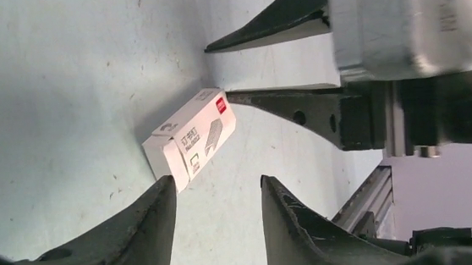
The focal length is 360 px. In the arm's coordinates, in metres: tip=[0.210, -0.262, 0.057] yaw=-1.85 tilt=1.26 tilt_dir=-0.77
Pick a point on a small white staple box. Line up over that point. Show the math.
Small white staple box: pixel (181, 146)
Spot straight below the gripper: (129, 184)
Offset right in the image ≈ 0.018 m
Offset up in the image ≈ 0.019 m
Image right, in the arm's axes = (cos(yaw), sin(yaw)) = (cos(-1.85), sin(-1.85)) = (-0.276, -0.961)
Image up, in the arm's axes = (-sin(yaw), cos(yaw)) = (0.961, -0.276)
Move = offset right · image right + offset up · image up = 0.018 · (-0.276, -0.961) + 0.019 · (0.961, -0.276) = (0.013, -0.023) m
Goal = tip + move = (0.210, -0.262) + (0.013, -0.023) = (0.223, -0.285) m
Length of the move = √(0.013² + (-0.023)²) = 0.026 m
Already lined up (within 0.02 m)? 0.026 ≥ 0.02, so no
